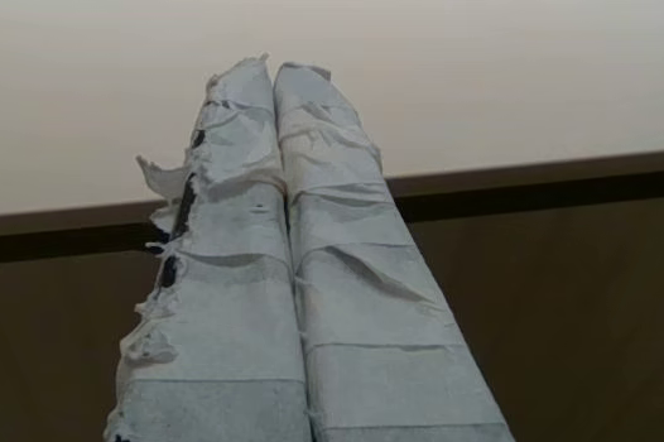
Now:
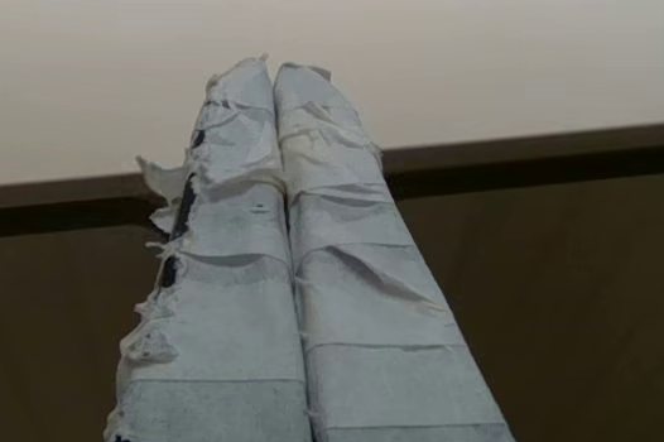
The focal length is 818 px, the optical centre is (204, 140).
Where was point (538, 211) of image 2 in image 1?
[530, 235]
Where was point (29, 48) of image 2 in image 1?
[36, 77]
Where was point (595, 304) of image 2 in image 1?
[586, 321]
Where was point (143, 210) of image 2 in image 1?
[144, 225]
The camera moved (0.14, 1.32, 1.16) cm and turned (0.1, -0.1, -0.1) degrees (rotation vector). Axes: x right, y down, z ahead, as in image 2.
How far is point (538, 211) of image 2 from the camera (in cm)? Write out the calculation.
In image 1: (530, 235)
Lens distortion: small
With the camera's turn undone = (530, 235) rotated by (-0.1, 0.1, 0.1) degrees = (532, 237)
Disparity in y = 237 - 211 = 26 px
Pixels from centre = 237 - 140 = 97 px
Depth = (focal length · move down - pixels from centre · move ahead) / disparity = (818 · 1.32 - 97 · 1.16) / 26 = (1079.76 - 112.52) / 26 = 967.24 / 26 = 37.2 cm
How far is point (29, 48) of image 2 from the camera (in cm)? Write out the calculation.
In image 1: (36, 77)
Lens distortion: small
With the camera's turn undone = (36, 77) rotated by (-0.1, 0.1, 0.1) degrees = (38, 78)
Disparity in y = 78 - 48 = 30 px
Pixels from centre = 78 - 140 = -62 px
Depth = (focal length · move down - pixels from centre · move ahead) / disparity = (818 · 1.32 - (-62) · 1.16) / 30 = (1079.76 - (-71.92)) / 30 = 1151.68 / 30 = 38.4 cm
